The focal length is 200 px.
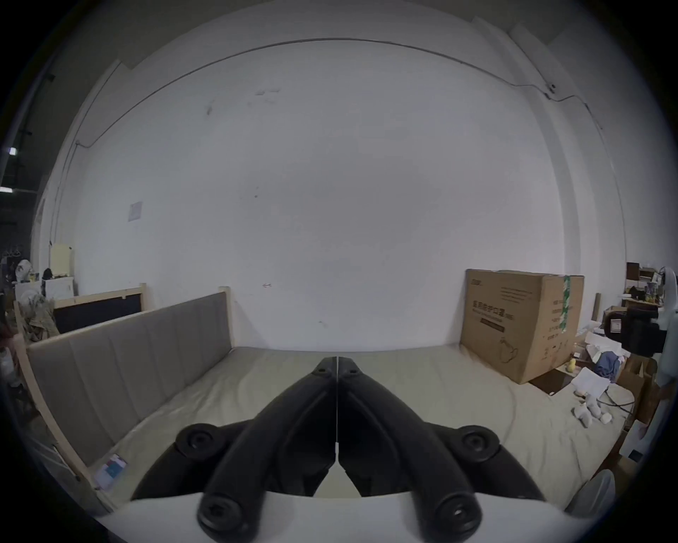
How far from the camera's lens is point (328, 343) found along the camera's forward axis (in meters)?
1.170

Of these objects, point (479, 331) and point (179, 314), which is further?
point (479, 331)

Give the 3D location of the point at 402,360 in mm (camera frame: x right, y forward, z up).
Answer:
(347, 1003, -481)

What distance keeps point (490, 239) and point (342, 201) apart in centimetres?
105.1

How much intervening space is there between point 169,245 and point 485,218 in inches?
89.91

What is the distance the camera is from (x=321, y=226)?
1140 millimetres

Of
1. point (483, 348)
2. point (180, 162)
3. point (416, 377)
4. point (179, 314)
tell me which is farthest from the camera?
point (180, 162)

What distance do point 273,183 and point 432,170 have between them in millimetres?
1019

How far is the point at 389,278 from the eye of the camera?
115.6 centimetres

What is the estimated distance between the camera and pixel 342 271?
1153 mm

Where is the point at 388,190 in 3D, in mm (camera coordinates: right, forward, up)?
(294, 1126, 495)

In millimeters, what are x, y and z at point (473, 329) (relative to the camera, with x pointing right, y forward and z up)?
(832, 1043, -356)

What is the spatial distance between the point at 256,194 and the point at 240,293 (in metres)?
0.631

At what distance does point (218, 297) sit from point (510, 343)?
5.106 feet

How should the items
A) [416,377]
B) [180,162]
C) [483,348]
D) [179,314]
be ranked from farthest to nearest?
[180,162] → [483,348] → [416,377] → [179,314]

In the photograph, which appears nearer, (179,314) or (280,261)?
(179,314)

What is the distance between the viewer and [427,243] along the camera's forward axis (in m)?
1.145

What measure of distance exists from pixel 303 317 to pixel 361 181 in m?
0.887

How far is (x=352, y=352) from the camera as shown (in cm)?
113.6

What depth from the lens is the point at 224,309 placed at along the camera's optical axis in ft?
3.474

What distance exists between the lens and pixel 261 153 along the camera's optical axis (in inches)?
43.81

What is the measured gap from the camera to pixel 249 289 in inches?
45.52
